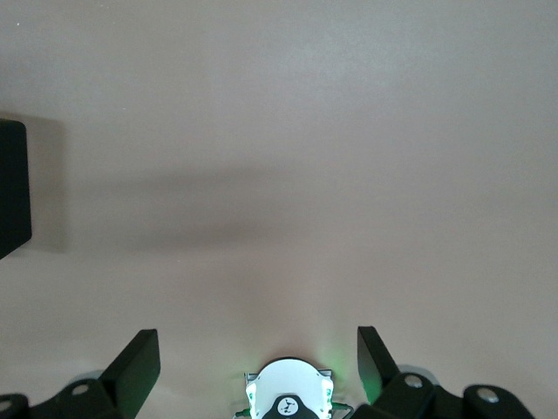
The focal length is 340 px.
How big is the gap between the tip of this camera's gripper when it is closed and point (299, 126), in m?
0.471

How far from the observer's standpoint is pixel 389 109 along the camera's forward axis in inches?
22.62

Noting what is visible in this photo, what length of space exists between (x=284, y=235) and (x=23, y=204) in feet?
1.558

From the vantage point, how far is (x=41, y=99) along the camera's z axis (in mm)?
579

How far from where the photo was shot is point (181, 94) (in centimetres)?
57.3

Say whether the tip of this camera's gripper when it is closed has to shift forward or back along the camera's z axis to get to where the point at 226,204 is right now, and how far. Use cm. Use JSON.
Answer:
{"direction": "forward", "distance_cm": 46.5}

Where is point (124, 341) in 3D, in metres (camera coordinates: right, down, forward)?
(-0.339, 0.283, 0.724)

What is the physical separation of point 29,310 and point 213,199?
47.3cm

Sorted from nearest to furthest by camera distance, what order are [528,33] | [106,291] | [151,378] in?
[151,378] < [528,33] < [106,291]

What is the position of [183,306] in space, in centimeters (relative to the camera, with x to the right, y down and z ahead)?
(-20.2, 19.8, 69.5)

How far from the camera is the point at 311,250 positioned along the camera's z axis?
654 millimetres

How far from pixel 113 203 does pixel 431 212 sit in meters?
0.595

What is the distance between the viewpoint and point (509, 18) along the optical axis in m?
0.531

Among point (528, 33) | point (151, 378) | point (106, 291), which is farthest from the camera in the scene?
point (106, 291)

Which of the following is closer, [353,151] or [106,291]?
[353,151]

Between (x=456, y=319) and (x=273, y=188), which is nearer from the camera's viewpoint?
(x=273, y=188)

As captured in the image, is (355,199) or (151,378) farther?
(355,199)

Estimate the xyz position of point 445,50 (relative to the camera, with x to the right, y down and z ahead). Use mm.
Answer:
(267, -262, 546)

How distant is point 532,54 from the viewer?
546mm

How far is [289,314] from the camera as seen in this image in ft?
2.287

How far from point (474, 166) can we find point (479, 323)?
1.098 feet

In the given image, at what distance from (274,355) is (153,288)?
0.965 ft

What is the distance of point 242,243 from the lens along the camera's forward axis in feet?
2.139

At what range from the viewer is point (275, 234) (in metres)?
0.645

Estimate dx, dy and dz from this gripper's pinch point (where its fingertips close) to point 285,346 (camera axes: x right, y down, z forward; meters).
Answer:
(0.020, 0.229, 0.556)

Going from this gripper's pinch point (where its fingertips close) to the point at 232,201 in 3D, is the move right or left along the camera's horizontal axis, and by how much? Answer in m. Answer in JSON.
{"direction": "left", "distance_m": 0.080}

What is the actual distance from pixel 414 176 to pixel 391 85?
164mm
